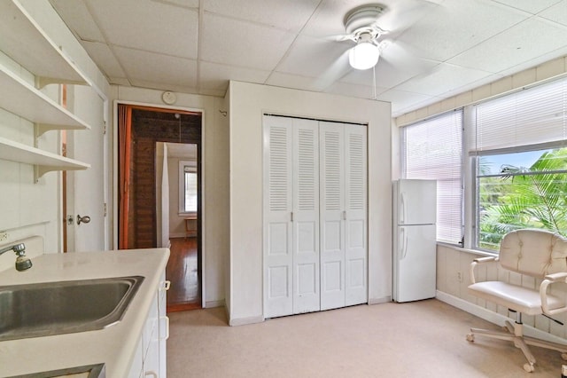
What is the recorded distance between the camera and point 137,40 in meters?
1.97

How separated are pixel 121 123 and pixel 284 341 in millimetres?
2798

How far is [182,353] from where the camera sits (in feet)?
6.99

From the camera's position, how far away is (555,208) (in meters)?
2.33

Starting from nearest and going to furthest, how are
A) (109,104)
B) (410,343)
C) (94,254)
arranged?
(94,254) < (410,343) < (109,104)

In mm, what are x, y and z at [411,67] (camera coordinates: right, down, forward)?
(1208, -1141, 2414)

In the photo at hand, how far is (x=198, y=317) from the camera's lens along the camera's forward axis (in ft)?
9.14

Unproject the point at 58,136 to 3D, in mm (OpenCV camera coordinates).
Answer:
(-1515, -354, 1720)

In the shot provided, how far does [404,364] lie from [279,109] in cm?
258

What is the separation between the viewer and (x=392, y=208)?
325 cm

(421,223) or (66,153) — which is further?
(421,223)

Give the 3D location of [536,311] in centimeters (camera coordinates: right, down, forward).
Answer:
(192, 92, 194)

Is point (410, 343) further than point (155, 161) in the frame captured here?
No

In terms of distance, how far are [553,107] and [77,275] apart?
3.78 m

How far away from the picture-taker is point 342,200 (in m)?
3.05

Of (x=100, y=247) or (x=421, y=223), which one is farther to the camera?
(x=421, y=223)

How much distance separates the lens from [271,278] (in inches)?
109

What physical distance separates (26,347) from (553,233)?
338cm

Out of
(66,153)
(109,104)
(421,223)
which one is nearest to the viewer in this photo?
(66,153)

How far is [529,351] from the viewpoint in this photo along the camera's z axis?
200 centimetres

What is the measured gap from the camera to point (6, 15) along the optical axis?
3.06 feet

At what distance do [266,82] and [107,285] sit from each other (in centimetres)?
230

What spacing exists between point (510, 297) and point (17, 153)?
10.9ft
